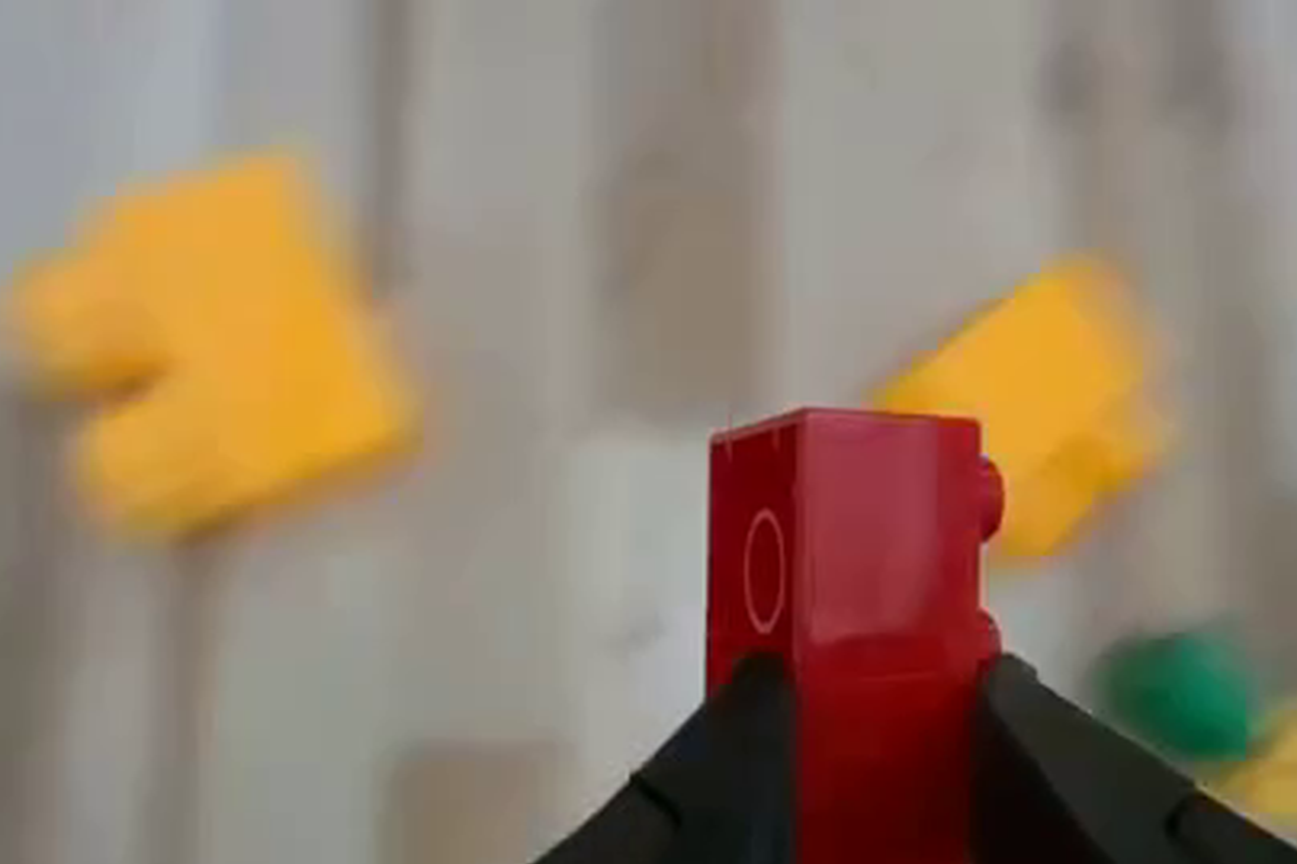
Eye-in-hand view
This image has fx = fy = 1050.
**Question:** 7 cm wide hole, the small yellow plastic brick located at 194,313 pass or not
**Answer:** yes

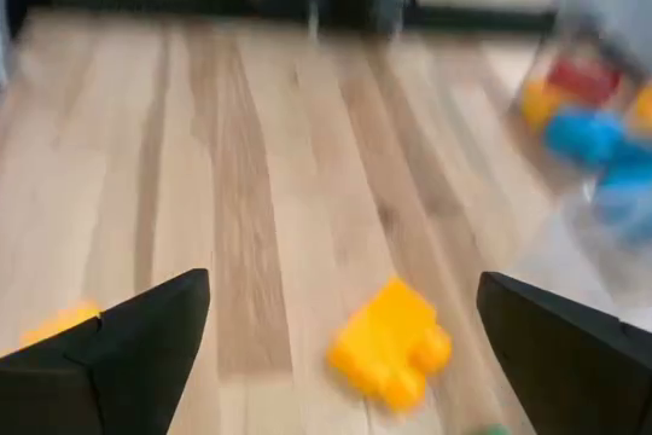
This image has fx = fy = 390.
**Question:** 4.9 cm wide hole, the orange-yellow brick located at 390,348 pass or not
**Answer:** no

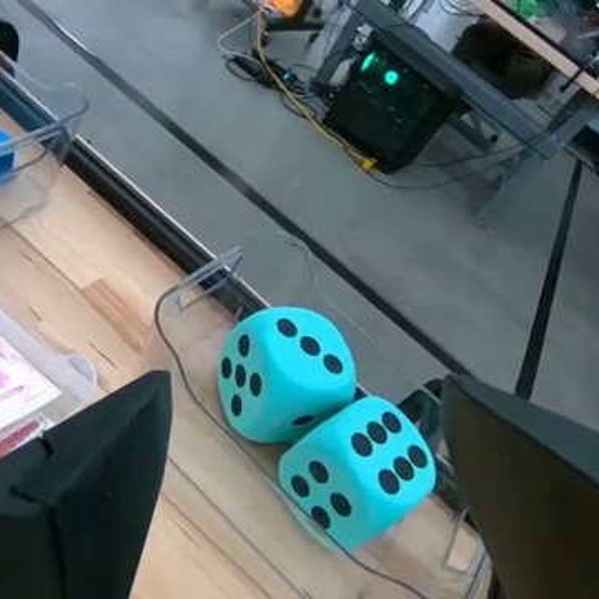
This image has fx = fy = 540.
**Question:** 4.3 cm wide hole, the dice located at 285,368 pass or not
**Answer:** no

